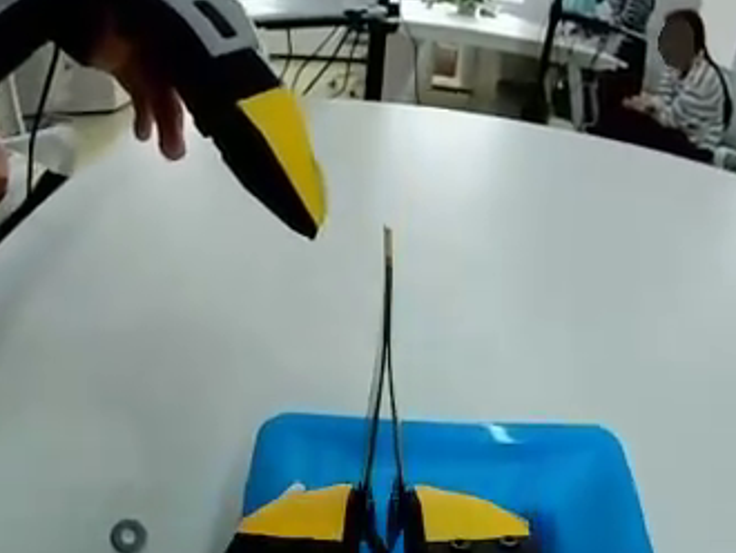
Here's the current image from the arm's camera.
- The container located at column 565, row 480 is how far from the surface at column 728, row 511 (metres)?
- The distance is about 0.112 metres.
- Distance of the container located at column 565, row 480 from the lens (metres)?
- It's about 0.152 metres away.
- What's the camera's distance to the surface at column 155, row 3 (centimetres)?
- Approximately 13.7 centimetres.
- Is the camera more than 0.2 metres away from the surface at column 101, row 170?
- yes
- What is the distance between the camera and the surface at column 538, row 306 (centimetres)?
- Around 28.4 centimetres.
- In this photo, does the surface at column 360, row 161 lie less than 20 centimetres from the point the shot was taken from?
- no
